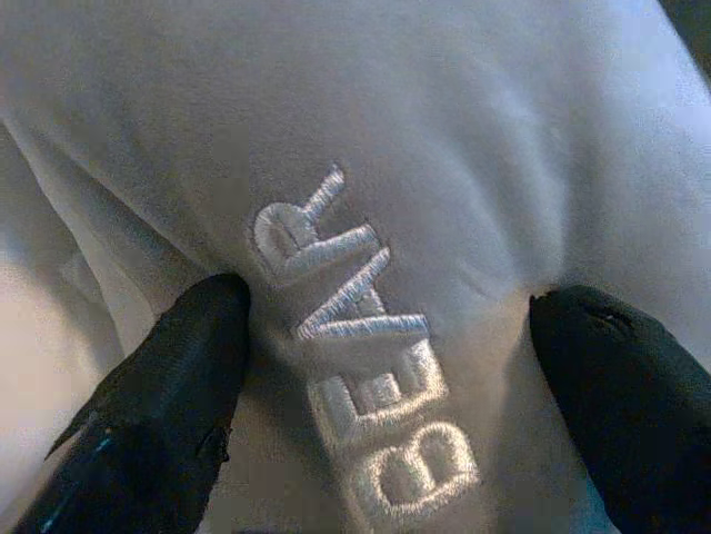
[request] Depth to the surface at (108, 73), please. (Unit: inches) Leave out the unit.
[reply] 3.2
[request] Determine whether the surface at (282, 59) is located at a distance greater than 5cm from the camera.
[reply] Yes.
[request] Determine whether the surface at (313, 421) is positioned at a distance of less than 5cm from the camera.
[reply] No.
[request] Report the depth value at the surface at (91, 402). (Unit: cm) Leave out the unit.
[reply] 6.2
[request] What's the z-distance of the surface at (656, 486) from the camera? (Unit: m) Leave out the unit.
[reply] 0.064
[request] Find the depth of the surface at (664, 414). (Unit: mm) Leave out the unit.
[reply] 63
